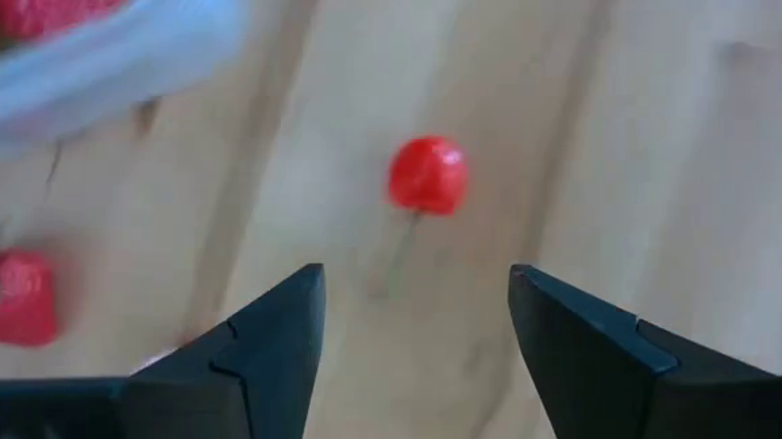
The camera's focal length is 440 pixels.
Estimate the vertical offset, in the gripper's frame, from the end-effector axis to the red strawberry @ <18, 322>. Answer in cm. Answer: It's 3.1 cm down in the gripper's frame.
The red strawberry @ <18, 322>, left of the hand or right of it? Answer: Pretty sure it's left.
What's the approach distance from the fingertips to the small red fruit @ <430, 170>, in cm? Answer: 3.3 cm from the fingertips.
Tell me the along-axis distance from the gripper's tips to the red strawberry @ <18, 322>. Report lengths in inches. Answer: Around 1.1 in to go.
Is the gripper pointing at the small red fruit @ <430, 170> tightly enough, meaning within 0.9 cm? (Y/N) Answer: N
